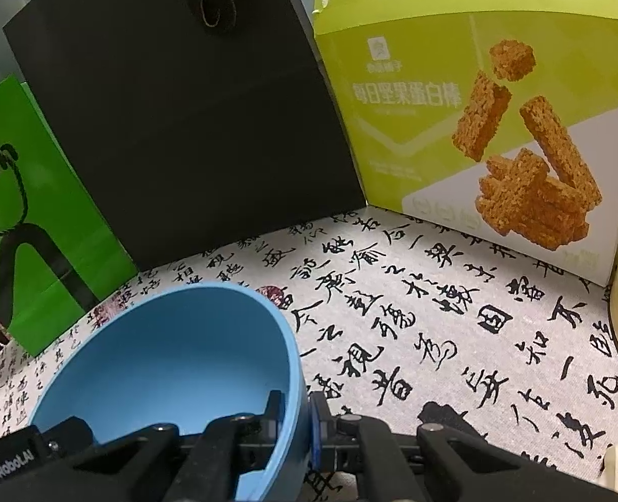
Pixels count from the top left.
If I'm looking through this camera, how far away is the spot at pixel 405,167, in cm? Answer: 26.9 centimetres.
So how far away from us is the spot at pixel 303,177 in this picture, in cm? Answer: 32.2 centimetres.
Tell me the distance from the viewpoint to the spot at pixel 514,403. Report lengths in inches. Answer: 5.9 inches.
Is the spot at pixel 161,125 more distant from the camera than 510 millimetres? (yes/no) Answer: No.
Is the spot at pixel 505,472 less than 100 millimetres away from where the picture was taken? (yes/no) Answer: Yes.
